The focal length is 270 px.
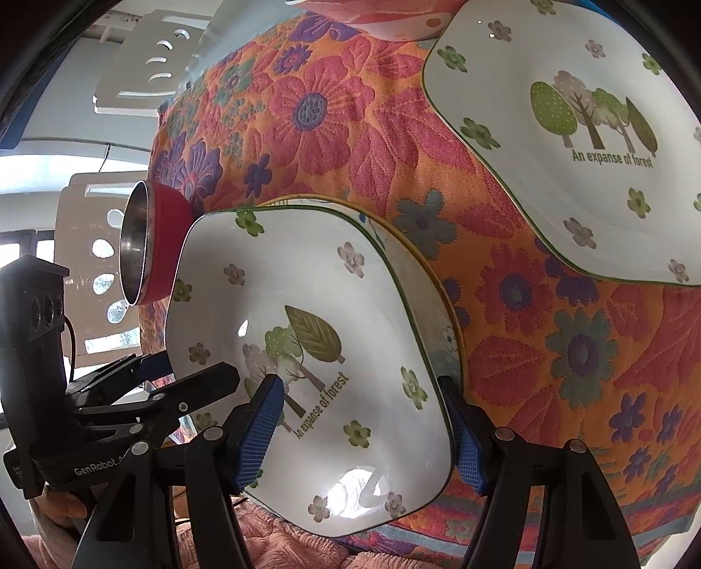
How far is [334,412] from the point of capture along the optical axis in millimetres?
135

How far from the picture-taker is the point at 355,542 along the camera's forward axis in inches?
6.59

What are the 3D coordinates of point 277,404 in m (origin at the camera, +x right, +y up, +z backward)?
(-0.030, -0.038, -0.103)

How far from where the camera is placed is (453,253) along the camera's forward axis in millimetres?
115

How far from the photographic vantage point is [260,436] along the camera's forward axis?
0.08 metres

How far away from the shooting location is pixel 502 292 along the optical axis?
105 millimetres

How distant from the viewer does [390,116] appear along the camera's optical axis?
0.12 metres

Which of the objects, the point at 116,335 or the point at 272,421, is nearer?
the point at 272,421

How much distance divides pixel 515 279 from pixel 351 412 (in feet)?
0.33

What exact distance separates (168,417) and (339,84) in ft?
0.71

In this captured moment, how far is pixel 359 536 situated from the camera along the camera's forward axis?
0.17 metres

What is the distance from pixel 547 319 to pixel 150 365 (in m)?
0.24

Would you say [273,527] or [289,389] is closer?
[289,389]

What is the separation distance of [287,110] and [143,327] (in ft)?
1.12

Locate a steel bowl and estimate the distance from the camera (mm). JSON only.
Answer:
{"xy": [140, 249], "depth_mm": 216}

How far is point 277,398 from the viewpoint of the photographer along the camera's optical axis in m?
0.10

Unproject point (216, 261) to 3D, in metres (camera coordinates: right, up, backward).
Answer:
(-0.077, 0.028, -0.141)

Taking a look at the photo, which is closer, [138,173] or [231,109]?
[231,109]

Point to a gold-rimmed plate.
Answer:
(434, 314)

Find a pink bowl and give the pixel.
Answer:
(385, 13)
